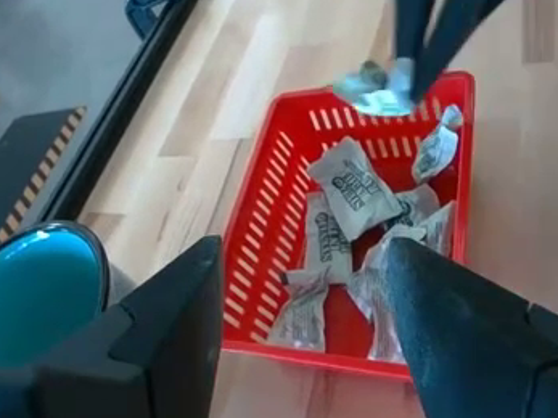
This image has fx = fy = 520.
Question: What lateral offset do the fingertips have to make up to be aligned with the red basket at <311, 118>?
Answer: right by 0.019 m

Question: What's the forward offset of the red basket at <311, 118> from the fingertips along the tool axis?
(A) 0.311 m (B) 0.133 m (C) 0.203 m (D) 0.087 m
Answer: (C) 0.203 m

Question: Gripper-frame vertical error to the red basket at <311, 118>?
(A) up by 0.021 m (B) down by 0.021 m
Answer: (B) down by 0.021 m

